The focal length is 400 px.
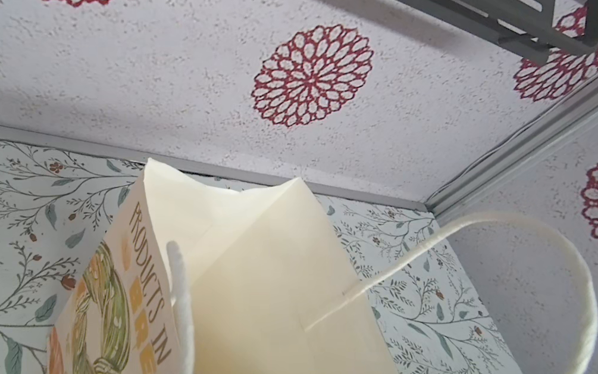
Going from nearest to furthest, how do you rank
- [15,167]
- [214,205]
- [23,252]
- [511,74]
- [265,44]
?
[214,205], [23,252], [15,167], [265,44], [511,74]

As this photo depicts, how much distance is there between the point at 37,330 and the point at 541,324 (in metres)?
0.816

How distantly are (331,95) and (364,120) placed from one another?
95 millimetres

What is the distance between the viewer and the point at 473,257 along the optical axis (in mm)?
932

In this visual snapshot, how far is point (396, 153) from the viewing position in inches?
31.97

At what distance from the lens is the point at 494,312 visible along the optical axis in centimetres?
89.4

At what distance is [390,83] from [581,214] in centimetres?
39.4

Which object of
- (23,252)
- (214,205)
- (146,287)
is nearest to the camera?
(146,287)

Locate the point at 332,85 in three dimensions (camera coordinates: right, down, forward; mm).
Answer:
(41, -140, 619)

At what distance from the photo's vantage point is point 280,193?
25.4cm

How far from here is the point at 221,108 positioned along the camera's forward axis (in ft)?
1.887

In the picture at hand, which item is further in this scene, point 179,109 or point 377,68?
point 377,68

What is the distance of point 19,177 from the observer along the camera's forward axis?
40.6 centimetres

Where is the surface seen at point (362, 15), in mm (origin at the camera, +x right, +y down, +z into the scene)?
(72, -203, 541)

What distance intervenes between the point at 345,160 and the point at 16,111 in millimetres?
553

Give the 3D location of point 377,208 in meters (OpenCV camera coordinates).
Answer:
(0.131, 0.037, 0.821)

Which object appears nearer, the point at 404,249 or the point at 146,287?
the point at 146,287

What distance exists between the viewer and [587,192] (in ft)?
2.669

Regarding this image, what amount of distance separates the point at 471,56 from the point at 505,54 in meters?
0.053

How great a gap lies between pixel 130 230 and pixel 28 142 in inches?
14.41

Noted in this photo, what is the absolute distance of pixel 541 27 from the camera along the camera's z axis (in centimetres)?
47.7

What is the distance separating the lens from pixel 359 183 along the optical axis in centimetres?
85.4

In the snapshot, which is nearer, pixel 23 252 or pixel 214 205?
pixel 214 205
